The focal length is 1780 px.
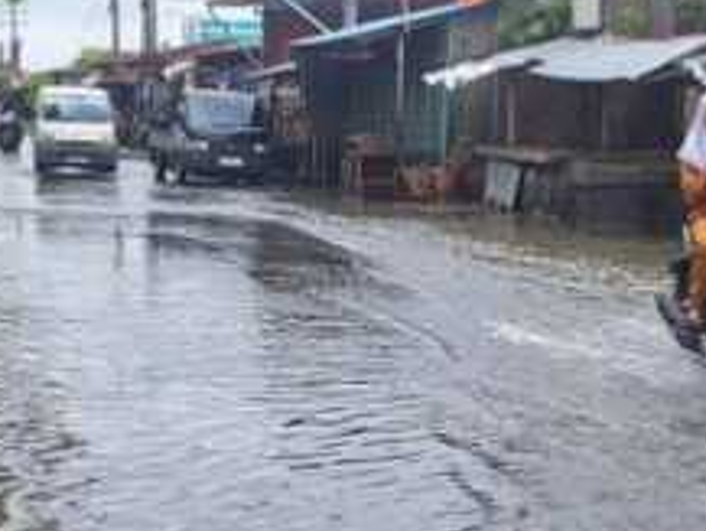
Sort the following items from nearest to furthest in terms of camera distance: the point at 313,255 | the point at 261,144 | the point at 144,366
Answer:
the point at 144,366 < the point at 313,255 < the point at 261,144

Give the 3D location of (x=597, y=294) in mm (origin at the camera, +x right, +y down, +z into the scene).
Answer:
(2128, 259, 15561)

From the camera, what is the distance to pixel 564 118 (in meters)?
26.9

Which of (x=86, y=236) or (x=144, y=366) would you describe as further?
(x=86, y=236)

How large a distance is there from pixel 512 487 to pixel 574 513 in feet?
1.77

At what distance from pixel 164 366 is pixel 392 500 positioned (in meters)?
3.81

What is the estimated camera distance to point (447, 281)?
1648cm

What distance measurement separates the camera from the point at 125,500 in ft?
24.0

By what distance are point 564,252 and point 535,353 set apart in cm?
837

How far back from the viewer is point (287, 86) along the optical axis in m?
41.6

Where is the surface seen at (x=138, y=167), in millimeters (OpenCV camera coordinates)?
(-5358, -2422, 44489)

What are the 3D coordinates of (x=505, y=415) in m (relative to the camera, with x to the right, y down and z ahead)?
(0.81, 0.79, 9.37)

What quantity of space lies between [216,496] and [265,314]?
6.27 m

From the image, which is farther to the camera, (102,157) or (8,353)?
(102,157)

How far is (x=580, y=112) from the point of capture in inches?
1050

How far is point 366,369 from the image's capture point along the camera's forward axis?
10991 millimetres

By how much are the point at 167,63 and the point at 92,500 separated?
54332 millimetres

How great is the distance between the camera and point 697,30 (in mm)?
27135

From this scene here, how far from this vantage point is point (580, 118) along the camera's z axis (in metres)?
26.7

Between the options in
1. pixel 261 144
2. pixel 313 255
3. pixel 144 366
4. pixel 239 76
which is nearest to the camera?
pixel 144 366

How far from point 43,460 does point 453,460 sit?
6.17 feet

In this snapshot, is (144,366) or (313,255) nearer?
(144,366)

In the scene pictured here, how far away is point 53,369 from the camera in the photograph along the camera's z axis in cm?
1079
